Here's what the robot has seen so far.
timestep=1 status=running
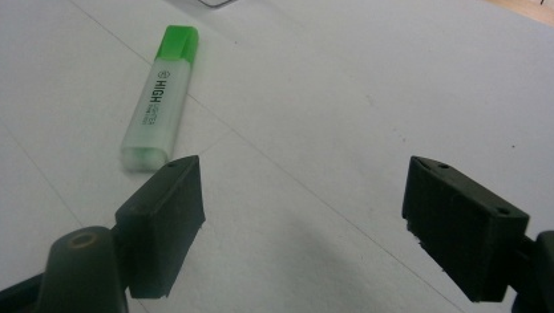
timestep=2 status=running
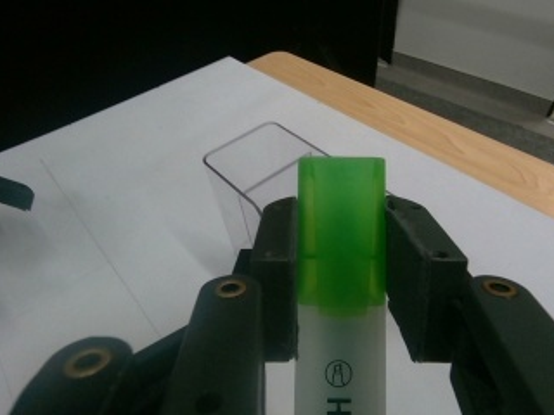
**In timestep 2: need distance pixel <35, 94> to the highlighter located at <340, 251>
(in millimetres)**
933 mm

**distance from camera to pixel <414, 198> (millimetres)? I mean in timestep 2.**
340 mm

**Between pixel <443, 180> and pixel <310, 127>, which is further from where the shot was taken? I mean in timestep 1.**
Pixel <310, 127>

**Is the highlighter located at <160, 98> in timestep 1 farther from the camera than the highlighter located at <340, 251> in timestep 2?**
Yes

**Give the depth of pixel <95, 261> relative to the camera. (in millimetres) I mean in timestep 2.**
331 mm

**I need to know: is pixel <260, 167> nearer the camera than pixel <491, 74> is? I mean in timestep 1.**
Yes

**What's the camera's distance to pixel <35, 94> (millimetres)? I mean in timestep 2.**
820 mm

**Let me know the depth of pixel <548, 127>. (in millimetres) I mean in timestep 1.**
203 mm

